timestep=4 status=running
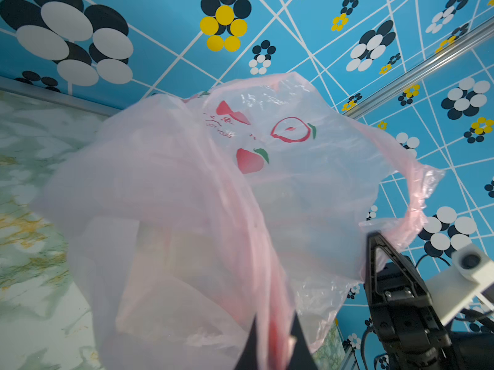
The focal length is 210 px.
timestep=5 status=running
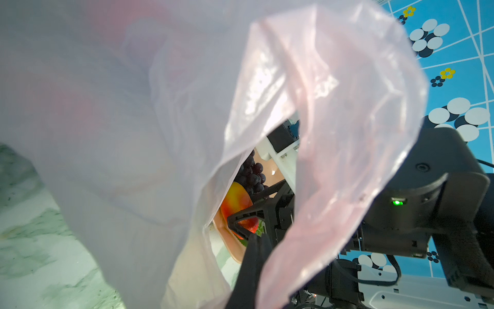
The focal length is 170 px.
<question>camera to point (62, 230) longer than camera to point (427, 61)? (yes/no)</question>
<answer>No</answer>
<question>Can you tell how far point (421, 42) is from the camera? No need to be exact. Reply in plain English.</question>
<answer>The distance between the lens and point (421, 42) is 57 cm.</answer>
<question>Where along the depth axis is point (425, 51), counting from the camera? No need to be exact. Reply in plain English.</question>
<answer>The depth of point (425, 51) is 57 cm.</answer>
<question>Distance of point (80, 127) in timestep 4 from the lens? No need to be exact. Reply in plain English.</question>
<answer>The camera is separated from point (80, 127) in timestep 4 by 41 cm.</answer>
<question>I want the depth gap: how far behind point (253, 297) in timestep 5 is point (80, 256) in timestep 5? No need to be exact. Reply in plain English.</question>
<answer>The distance from the camera to point (80, 256) in timestep 5 exceeds that to point (253, 297) in timestep 5 by 11 cm.</answer>
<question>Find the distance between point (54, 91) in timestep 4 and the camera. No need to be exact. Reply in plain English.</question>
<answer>The range from the camera to point (54, 91) in timestep 4 is 43 cm.</answer>
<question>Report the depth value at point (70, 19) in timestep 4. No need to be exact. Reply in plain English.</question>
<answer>The picture puts point (70, 19) in timestep 4 at a depth of 33 cm.</answer>
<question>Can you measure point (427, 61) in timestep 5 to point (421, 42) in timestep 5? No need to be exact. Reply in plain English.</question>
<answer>The actual distance between point (427, 61) in timestep 5 and point (421, 42) in timestep 5 is close to 6 cm.</answer>
